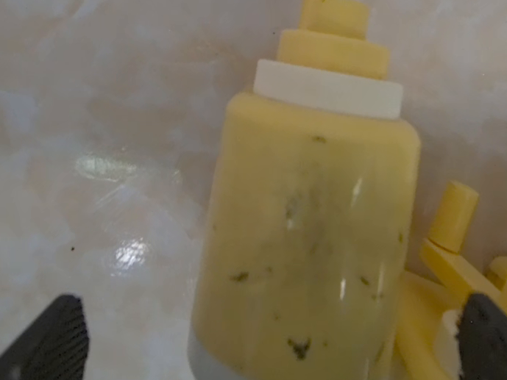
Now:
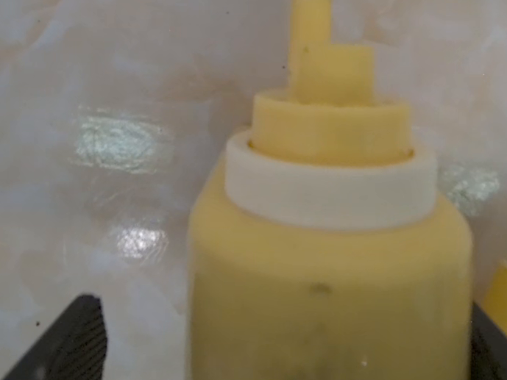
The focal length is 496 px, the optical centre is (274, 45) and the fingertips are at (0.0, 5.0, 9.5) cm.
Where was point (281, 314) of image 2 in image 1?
[289, 154]
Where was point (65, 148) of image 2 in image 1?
[97, 102]
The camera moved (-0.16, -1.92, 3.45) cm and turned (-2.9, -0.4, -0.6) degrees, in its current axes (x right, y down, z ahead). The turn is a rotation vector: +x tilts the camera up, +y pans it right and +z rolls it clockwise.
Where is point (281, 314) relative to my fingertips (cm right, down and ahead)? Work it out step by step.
Match in image 1: (289, 154)
Lens distortion: small
Corrected for the turn = (289, 154) rotated by (2.9, 0.4, 0.6) degrees = (291, 128)
Parallax in y = 128 - 314 = -186 px
Pixels from centre = 128 - 45 = 83 px
Depth = (focal length * move down - pixels from centre * move ahead) / parallax = (496 * (-1.92) - 83 * 3.45) / (-186) = (-952.32 - 286.35) / (-186) = -1238.67 / (-186) = 6.7 cm
Right of the camera ≈ 0.1 cm
Down from the camera ≈ 3.4 cm
Offset = (right, down, depth) - fingertips = (0.1, 3.4, 6.7) - (0.0, 5.0, 9.5) = (0.1, -1.6, -2.8) cm
Between the fingers? no
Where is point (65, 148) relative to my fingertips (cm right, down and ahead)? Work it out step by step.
Match in image 1: (97, 102)
Lens distortion: small
Corrected for the turn = (97, 102) rotated by (2.9, 0.4, 0.6) degrees = (101, 75)
Parallax in y = 75 - 148 = -73 px
Pixels from centre = 75 - 45 = 30 px
Depth = (focal length * move down - pixels from centre * move ahead) / parallax = (496 * (-1.92) - 30 * 3.45) / (-73) = (-952.32 - 103.5) / (-73) = -1055.82 / (-73) = 14.5 cm
Right of the camera = (x - centre x) * depth / focal length = (65 - 274) * 14.5 / 496 = -6.1 cm
Down from the camera = (y - centre y) * depth / focal length = (148 - 45) * 14.5 / 496 = 3.0 cm
Offset = (right, down, depth) - fingertips = (-6.1, 3.0, 14.5) - (0.0, 5.0, 9.5) = (-6.1, -2.0, 5.0) cm
Between the fingers? no
